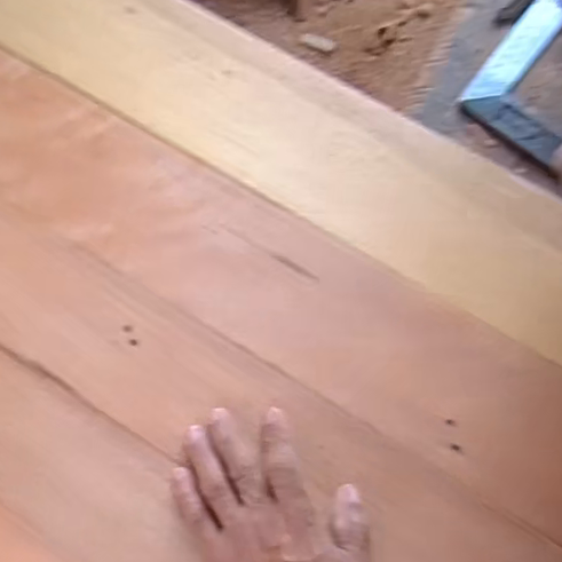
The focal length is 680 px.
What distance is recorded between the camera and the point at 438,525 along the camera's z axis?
0.498m

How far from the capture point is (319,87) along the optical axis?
569 millimetres

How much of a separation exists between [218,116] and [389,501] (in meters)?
0.339

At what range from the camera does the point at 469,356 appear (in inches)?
20.06

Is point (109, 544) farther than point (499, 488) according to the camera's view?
Yes

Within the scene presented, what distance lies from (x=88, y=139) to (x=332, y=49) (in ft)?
1.515

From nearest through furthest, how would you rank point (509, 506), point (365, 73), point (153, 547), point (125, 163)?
point (509, 506)
point (153, 547)
point (125, 163)
point (365, 73)

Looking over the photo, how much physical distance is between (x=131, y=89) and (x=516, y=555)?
0.479m

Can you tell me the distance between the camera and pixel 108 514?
0.546 m

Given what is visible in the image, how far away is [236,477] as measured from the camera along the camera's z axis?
51.0 centimetres

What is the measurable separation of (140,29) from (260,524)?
1.371 ft

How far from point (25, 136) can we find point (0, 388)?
21.6 centimetres

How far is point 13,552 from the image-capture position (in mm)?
554

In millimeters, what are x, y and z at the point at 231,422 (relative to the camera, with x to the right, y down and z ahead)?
(-38, 111, 527)

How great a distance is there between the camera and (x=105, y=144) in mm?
595

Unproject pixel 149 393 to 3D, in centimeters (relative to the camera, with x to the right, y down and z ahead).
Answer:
(-10.6, 9.1, 55.3)

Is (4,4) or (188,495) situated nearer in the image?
(188,495)

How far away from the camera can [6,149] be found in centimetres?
61.0

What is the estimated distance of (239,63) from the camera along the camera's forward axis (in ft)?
1.912

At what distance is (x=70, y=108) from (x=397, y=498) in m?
0.422

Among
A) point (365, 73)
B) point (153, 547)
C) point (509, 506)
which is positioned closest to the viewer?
point (509, 506)

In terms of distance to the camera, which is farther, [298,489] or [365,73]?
[365,73]

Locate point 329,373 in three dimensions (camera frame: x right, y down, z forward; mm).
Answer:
(38, 72, 529)
